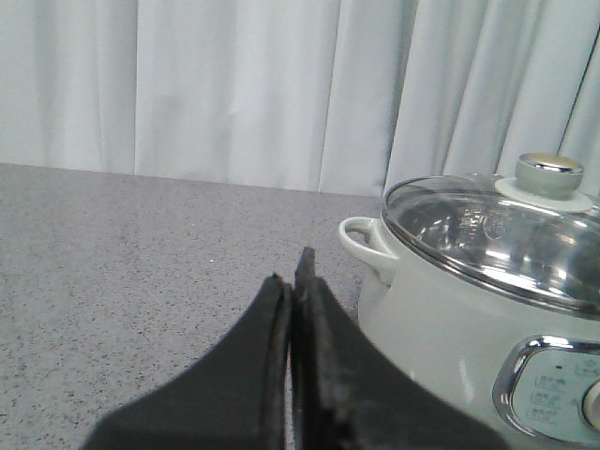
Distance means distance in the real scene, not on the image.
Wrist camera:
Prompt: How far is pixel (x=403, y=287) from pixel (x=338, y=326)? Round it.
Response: 26 centimeters

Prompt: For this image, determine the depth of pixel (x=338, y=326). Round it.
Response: 9 centimeters

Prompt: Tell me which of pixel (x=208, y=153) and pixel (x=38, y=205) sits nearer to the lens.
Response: Pixel (x=38, y=205)

